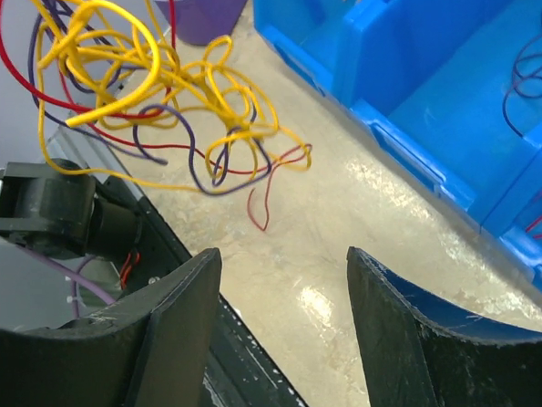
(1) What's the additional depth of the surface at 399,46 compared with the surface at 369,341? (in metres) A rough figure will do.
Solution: 0.18 m
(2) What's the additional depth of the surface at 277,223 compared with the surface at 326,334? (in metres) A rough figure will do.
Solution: 0.06 m
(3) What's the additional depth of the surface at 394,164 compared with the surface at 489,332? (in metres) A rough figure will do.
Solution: 0.27 m
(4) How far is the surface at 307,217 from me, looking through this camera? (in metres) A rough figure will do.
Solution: 0.35 m
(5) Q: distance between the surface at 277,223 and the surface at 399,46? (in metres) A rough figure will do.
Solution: 0.19 m
